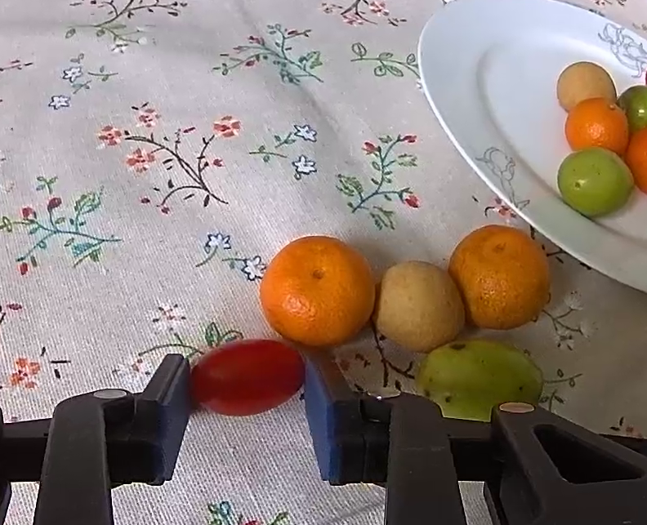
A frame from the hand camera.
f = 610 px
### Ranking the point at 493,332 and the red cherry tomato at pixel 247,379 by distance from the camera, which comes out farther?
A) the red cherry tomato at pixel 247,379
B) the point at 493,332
B)

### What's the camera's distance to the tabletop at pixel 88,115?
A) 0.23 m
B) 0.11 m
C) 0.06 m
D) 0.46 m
A)

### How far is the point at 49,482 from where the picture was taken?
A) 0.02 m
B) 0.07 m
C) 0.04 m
B)

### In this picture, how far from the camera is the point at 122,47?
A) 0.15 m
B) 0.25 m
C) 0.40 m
B)

